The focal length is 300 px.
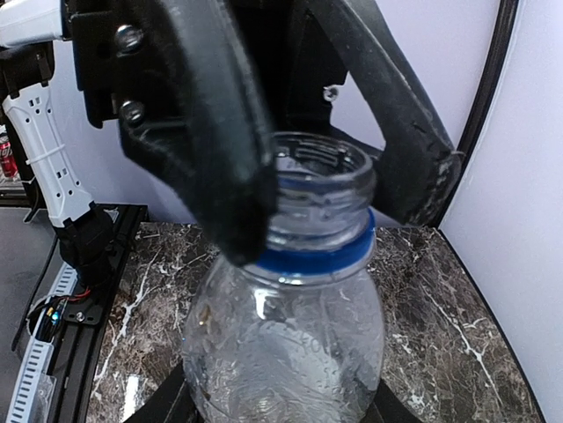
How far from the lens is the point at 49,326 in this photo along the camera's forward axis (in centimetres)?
36.6

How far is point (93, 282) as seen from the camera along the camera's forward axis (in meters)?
0.428

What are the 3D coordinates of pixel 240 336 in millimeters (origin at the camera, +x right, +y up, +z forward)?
(-7, -28, 65)

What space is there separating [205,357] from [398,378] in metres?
0.428

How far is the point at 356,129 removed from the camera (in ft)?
1.867

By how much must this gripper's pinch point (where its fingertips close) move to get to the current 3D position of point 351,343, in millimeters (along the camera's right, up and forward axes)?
(18, 20, -27)

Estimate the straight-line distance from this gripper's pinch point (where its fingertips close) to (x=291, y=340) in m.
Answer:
0.039

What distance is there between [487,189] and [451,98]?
21.6 cm

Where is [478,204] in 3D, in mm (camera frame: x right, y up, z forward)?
(470, 18, 582)

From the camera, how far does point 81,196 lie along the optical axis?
363 millimetres

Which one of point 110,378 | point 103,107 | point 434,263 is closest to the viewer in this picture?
point 103,107

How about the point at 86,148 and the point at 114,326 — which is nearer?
the point at 114,326

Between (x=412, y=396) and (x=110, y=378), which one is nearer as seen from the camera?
(x=110, y=378)

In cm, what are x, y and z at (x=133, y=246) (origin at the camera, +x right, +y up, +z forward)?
(-27.1, -6.6, 53.8)

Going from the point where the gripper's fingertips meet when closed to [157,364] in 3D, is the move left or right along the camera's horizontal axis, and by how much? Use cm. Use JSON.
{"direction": "left", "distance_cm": 16.3}

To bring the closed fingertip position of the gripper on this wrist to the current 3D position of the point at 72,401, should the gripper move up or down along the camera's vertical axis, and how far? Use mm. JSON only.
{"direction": "down", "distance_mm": 202}

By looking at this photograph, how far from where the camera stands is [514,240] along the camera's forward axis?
469mm

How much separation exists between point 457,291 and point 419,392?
0.256m

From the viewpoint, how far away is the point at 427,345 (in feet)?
1.394

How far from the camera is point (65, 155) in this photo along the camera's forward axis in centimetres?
33.8

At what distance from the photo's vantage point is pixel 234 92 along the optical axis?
0.038 meters

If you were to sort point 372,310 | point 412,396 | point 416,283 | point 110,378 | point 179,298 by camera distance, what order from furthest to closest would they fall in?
point 416,283 > point 179,298 > point 412,396 > point 110,378 > point 372,310

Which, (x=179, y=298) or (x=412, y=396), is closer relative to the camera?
(x=412, y=396)

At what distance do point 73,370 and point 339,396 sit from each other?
437 mm

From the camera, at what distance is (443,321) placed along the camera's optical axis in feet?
1.528

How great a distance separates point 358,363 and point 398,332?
45.5 centimetres

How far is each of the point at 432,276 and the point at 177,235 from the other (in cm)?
52.7
